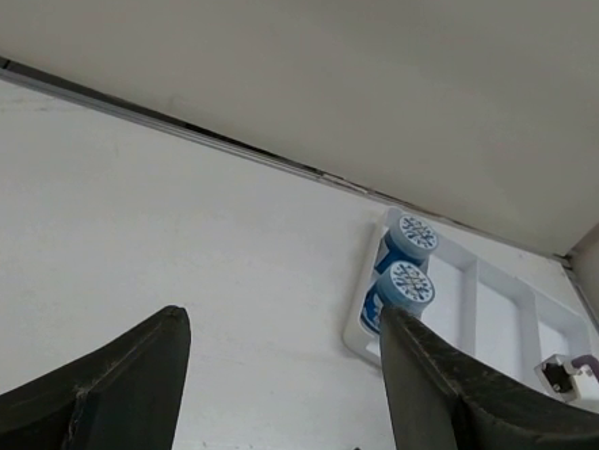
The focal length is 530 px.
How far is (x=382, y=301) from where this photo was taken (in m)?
0.605

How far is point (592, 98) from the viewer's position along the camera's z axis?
0.798 m

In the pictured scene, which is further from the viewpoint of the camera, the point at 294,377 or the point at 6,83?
the point at 6,83

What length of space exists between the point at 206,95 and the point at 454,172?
41.3 cm

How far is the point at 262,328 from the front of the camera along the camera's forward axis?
1.841 ft

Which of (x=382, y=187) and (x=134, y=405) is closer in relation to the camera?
(x=134, y=405)

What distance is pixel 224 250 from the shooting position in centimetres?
61.7

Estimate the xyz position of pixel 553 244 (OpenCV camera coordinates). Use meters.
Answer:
(0.493, 0.039, 1.021)

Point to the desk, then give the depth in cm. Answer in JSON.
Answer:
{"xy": [285, 321], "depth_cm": 58.1}

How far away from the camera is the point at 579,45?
73.7cm

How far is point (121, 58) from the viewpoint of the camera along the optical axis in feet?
2.239

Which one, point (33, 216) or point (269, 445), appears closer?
point (269, 445)

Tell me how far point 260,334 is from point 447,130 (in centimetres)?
44.9

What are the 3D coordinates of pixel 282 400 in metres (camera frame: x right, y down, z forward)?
(-0.017, 0.172, 0.510)

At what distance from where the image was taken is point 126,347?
0.350 feet

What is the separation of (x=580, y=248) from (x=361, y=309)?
658 millimetres

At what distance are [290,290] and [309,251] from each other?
0.081m

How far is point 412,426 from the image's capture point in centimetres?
10.4
